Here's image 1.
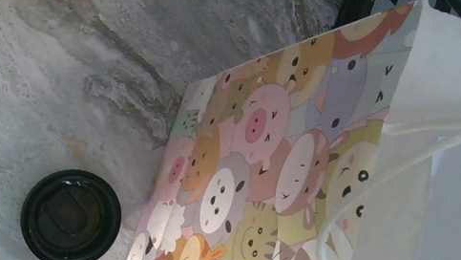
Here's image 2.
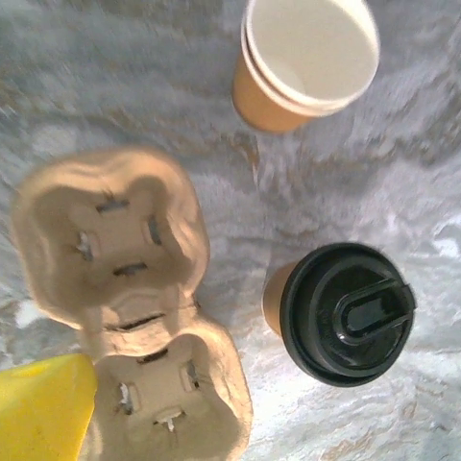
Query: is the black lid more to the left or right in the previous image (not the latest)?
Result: left
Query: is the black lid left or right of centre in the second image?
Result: right
